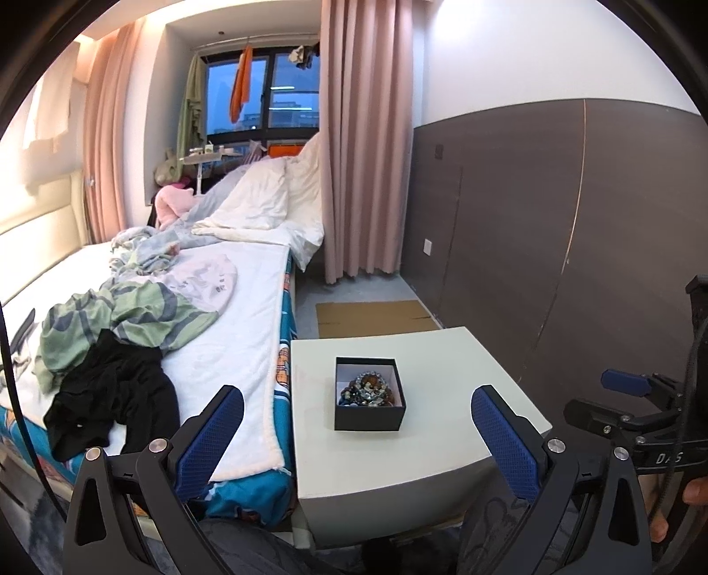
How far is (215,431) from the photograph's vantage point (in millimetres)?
86

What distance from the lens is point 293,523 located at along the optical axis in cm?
37.4

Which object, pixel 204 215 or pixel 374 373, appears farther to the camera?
pixel 204 215

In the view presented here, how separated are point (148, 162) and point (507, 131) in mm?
2390

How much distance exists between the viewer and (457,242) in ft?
4.357

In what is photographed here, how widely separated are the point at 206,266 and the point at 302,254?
0.527m

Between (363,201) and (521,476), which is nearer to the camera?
(521,476)

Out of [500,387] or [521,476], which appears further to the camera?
[500,387]

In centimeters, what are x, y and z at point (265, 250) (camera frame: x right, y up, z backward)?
(-41.4, 26.0, -117.9)

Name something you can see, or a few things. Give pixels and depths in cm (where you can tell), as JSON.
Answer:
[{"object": "limp black garment", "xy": [111, 398]}, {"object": "small table", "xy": [465, 376], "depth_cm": 51.6}, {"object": "rumpled white duvet", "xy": [266, 199], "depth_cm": 160.2}, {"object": "green-and-grey patterned garment", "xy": [133, 319], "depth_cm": 47.6}, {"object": "pleated pink curtain", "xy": [363, 155], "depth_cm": 159.6}, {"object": "bed", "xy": [234, 354], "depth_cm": 53.1}]

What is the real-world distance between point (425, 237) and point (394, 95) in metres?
1.052

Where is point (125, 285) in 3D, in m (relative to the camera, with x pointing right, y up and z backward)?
(-0.680, 0.064, -0.591)

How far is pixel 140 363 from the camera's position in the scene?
39.1 cm

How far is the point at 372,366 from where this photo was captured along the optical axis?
477 millimetres

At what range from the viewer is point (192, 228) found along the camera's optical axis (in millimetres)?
1362

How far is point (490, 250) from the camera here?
3.496 ft

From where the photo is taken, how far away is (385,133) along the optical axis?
1556 millimetres

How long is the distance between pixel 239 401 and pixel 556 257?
94.9cm
